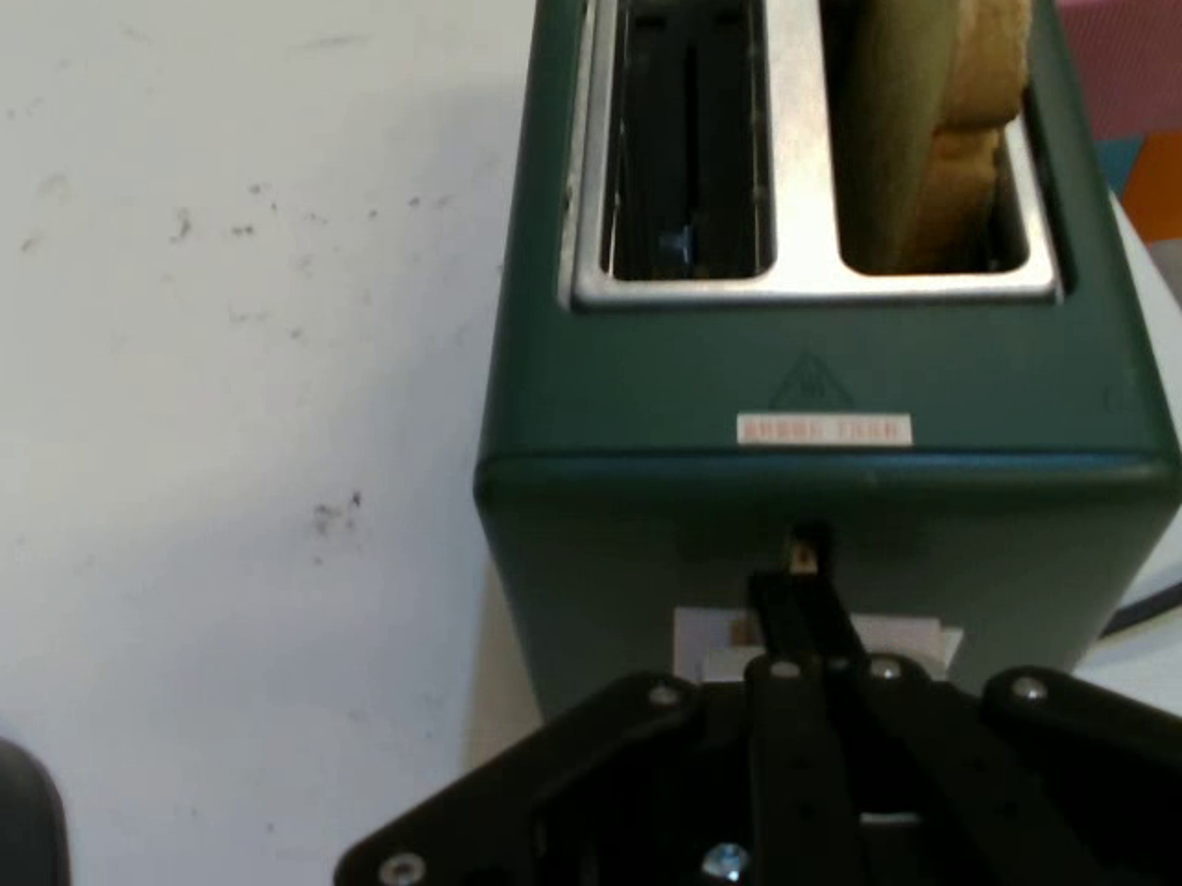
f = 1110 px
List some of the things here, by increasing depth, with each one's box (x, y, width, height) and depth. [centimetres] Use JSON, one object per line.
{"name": "green toaster", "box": [475, 0, 707, 714], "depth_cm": 21.0}
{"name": "bread slice", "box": [833, 0, 198, 273], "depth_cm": 23.4}
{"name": "black plastic object", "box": [0, 740, 70, 146], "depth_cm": 32.3}

